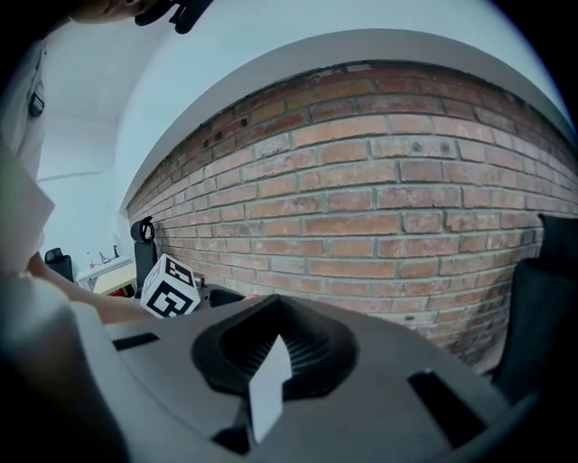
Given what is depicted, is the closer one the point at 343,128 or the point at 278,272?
the point at 343,128

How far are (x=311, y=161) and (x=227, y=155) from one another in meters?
0.283

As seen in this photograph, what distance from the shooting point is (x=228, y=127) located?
1.215 feet

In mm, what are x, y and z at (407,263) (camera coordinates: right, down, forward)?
(293, 82, 271)

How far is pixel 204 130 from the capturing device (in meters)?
0.407

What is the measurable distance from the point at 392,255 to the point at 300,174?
30.4cm

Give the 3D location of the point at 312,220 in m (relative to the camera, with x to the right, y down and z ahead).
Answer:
(0.058, -0.026, 0.343)

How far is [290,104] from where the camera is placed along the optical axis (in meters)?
0.291

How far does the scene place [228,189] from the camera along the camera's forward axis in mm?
424

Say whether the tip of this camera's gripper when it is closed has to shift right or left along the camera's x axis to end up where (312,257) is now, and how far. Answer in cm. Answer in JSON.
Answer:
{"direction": "right", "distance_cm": 7.1}

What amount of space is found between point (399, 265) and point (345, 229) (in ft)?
0.554

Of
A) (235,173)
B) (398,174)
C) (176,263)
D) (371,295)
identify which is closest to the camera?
(176,263)

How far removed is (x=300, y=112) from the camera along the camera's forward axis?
289 mm

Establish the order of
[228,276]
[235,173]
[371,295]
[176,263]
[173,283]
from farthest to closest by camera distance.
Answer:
[228,276], [235,173], [371,295], [176,263], [173,283]

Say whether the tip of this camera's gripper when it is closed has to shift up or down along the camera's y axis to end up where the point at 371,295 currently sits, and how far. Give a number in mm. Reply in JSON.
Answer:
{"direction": "down", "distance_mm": 124}

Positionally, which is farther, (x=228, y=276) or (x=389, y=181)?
(x=228, y=276)

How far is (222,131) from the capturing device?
15.01 inches

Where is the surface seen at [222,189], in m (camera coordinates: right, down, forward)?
(-0.230, -0.142, 0.434)

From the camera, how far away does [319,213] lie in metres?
0.333

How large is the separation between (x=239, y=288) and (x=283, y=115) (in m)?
0.609

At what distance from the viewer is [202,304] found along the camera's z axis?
0.211 m

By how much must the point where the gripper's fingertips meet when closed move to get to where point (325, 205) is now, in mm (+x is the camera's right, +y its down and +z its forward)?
(95, -113, 216)

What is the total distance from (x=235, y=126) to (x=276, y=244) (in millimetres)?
404

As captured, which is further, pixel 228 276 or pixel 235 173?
pixel 228 276

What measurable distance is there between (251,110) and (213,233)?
449 millimetres

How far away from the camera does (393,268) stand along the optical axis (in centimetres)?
28.7

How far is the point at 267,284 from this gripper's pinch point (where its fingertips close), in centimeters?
36.6
